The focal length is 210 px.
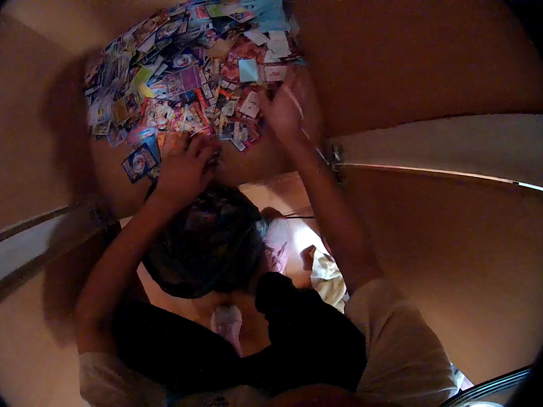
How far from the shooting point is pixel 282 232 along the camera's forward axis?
58.3cm

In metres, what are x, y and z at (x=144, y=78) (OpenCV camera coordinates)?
(-0.284, -0.288, 0.350)

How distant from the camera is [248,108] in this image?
16.82 inches

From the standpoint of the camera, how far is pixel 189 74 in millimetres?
383

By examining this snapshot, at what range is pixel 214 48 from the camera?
0.384 metres

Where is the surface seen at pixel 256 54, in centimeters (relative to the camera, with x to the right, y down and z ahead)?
(-2.8, -35.4, 40.4)

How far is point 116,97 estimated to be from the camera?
350mm

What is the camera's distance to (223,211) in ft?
1.515

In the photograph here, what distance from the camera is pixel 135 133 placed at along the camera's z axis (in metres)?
0.388

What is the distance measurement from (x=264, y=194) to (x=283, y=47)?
1.345 feet

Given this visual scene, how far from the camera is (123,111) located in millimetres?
366

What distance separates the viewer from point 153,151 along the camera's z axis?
1.334ft

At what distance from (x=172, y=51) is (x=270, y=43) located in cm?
23.8

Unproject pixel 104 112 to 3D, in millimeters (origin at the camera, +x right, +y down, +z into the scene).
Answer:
(-401, -224, 352)
